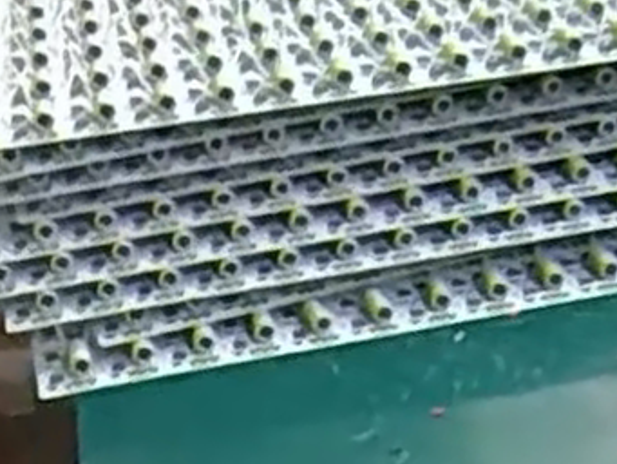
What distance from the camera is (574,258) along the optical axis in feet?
1.733

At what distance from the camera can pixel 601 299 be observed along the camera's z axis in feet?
1.690

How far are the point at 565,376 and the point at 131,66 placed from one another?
213mm

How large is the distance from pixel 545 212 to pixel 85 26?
0.217 metres

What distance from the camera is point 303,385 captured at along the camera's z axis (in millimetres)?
481

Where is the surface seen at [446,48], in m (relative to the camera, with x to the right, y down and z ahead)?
(0.054, -0.071, 0.542)

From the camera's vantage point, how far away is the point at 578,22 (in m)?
0.551

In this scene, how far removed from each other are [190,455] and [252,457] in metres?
0.022

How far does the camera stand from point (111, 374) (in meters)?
0.491

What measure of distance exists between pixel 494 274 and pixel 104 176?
15.1 centimetres

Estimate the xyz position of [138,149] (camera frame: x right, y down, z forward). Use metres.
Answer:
(-0.063, -0.030, 0.513)

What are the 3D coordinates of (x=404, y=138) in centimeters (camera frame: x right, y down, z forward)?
(3.7, -3.5, 53.1)

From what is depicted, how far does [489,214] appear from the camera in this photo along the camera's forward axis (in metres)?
0.526

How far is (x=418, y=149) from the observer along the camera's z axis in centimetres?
53.3

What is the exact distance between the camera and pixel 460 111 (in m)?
0.534

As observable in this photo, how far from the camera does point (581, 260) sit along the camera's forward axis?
0.527m

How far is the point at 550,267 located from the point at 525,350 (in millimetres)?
48
